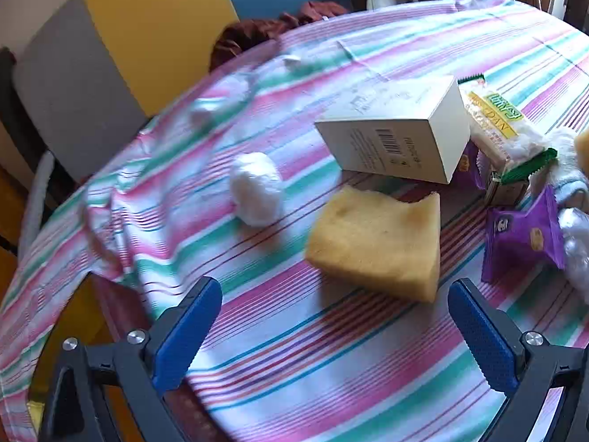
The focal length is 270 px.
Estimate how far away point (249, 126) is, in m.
0.26
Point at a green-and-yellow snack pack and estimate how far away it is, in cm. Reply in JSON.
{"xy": [500, 123], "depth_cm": 16.6}
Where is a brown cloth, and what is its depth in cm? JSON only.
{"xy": [265, 30], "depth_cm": 44.9}
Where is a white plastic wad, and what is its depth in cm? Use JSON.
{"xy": [257, 188], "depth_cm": 18.9}
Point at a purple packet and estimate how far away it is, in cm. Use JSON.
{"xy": [520, 236], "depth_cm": 13.5}
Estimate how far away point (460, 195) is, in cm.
19.6
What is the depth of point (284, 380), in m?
0.14
